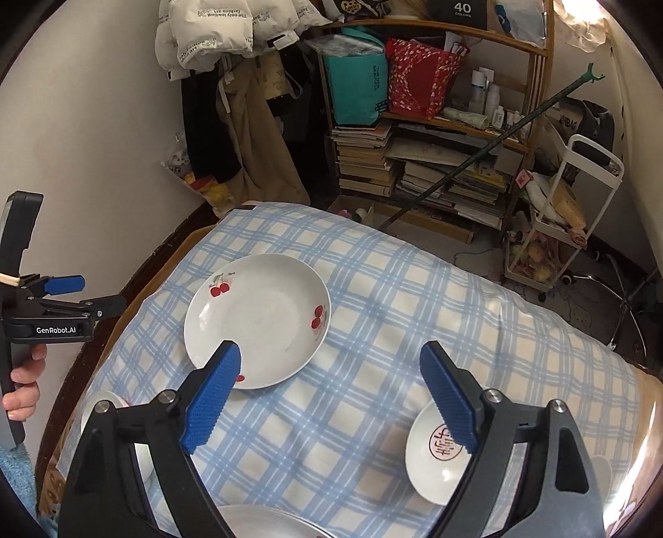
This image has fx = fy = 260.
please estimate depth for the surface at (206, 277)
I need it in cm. ~37.5 centimeters
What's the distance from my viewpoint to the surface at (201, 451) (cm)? ~20.9 centimeters
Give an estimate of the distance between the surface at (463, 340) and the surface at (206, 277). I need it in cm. ~37.7 centimeters
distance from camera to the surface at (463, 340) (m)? ~0.258 meters
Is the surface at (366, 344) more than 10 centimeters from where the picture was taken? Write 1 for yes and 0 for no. 1
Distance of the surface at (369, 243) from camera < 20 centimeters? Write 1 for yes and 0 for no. 0
